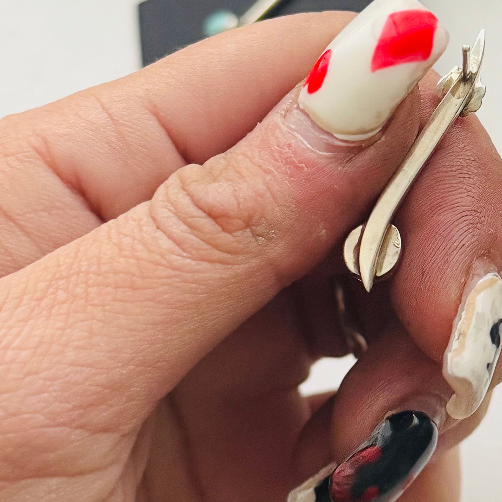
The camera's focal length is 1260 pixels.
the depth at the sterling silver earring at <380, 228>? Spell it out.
one hundred sixty-five millimetres

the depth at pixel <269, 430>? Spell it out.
two hundred twelve millimetres

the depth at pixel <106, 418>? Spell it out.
one hundred forty-nine millimetres

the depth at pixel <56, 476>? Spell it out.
one hundred forty-nine millimetres

